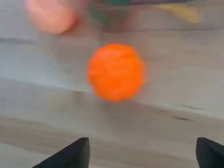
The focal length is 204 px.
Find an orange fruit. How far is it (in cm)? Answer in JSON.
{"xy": [116, 71], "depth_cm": 17.2}
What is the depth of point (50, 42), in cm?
22.2
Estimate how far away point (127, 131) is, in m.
0.21
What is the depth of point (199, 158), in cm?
10.4
